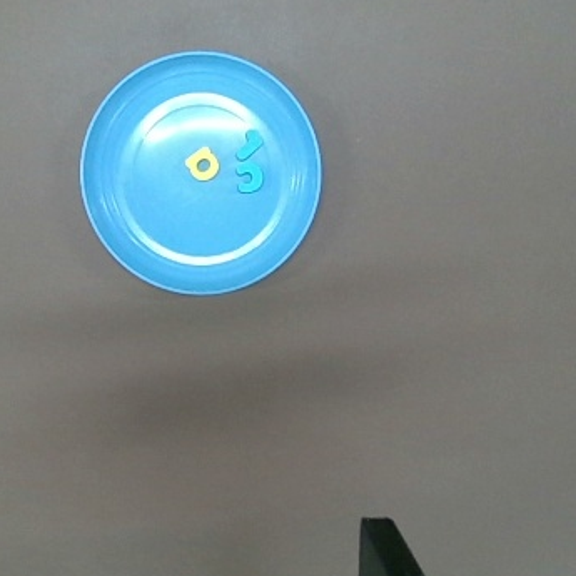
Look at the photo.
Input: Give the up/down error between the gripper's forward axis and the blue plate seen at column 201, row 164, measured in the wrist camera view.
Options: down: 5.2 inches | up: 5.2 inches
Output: up: 5.2 inches
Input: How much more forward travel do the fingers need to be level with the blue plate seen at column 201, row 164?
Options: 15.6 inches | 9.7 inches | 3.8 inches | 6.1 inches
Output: 15.6 inches
